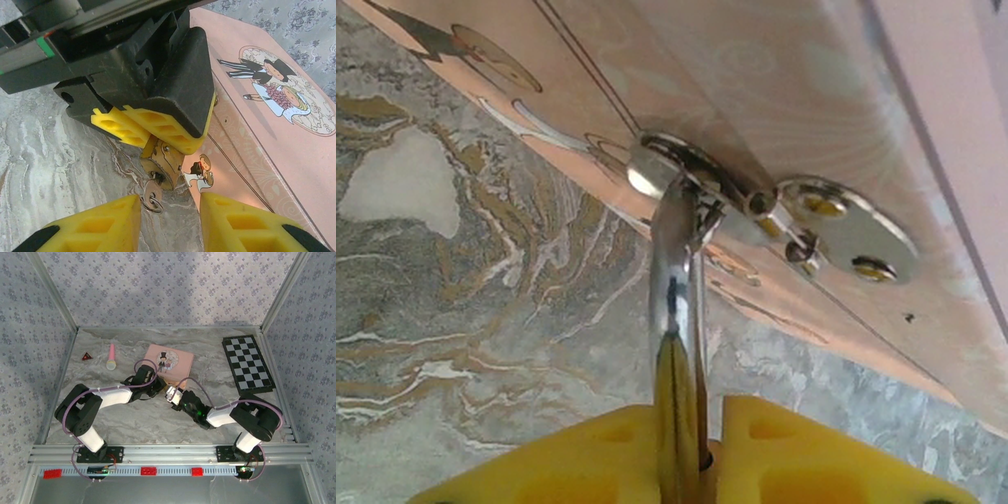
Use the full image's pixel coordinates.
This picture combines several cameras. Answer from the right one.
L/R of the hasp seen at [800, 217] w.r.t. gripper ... Right.
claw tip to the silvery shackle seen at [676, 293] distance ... 3.3 cm.
